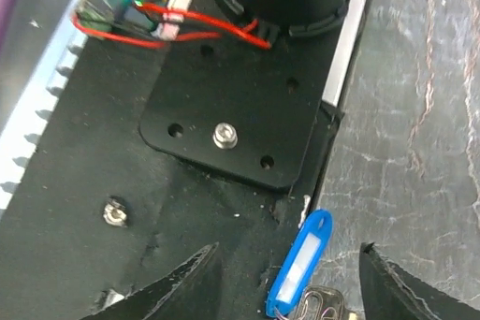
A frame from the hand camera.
Q1. If we only count the gripper's forward direction, how far is the blue-tagged key from the fingertips?
A: 1.6 cm
B: 2.7 cm
A1. A

